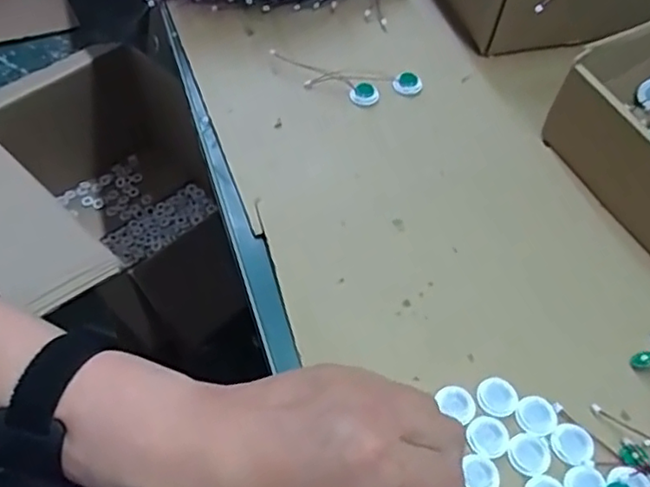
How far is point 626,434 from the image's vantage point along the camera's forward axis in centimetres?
36.0

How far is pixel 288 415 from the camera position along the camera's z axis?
0.954 feet

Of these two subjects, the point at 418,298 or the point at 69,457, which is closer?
the point at 69,457

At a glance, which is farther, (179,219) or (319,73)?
(179,219)

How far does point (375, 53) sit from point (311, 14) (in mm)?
81

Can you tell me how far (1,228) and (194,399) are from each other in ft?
2.684

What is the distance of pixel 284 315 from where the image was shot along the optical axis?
396mm

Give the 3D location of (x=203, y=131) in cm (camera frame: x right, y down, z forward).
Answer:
(-9.3, -8.6, 48.9)

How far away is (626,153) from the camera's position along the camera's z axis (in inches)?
17.98

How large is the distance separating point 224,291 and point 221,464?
2.171 ft

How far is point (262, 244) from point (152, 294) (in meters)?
0.554

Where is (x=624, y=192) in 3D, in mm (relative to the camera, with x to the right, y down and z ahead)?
(214, -36, 458)

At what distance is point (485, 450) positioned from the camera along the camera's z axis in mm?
349

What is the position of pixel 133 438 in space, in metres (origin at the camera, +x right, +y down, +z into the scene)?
(-0.086, 0.088, 0.289)

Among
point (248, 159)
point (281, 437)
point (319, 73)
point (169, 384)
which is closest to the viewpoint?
point (281, 437)

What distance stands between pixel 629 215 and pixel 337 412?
0.934ft

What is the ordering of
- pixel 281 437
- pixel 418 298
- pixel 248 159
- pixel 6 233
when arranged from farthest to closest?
1. pixel 6 233
2. pixel 248 159
3. pixel 418 298
4. pixel 281 437

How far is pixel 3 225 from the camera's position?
0.995m

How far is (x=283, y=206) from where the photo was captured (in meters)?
0.442

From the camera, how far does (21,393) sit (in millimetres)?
288

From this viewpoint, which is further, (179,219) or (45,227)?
(179,219)

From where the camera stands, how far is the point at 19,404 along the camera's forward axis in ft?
0.944

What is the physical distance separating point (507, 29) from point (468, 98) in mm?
70
